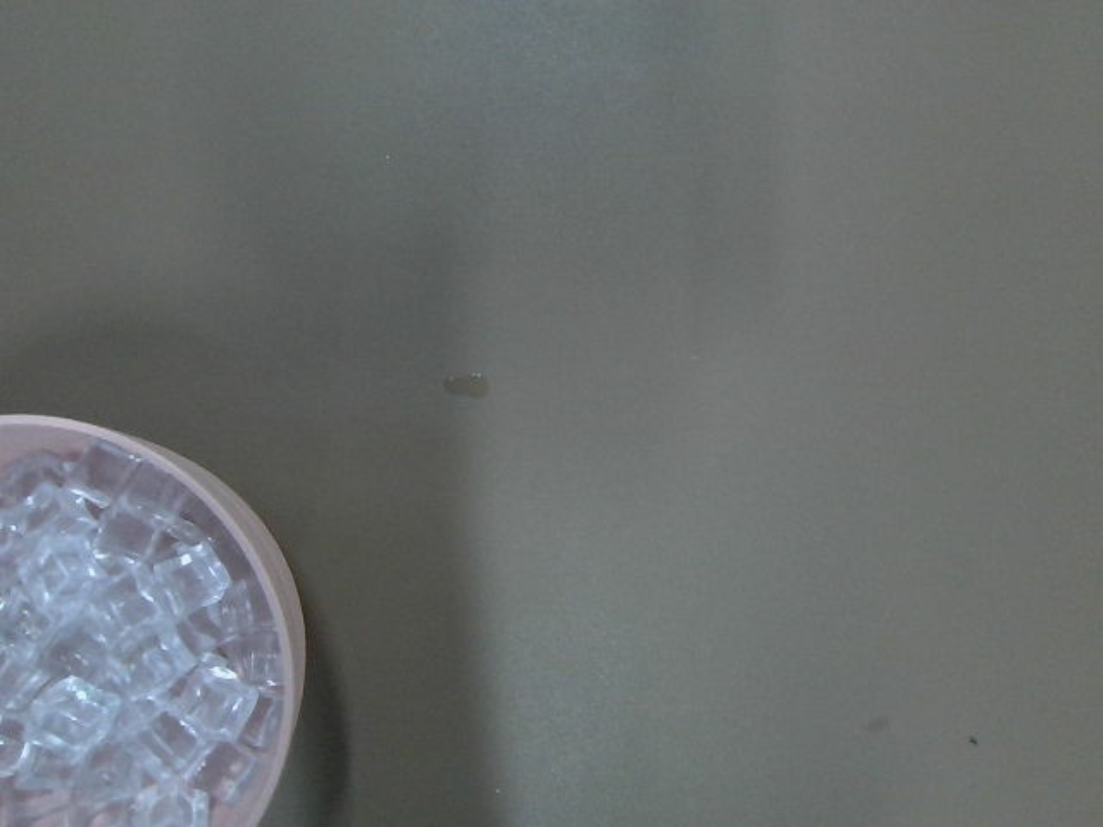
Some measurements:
the ice @ (216, 702) range from camera: 33 cm
the ice @ (216, 702) width (real): 3 cm
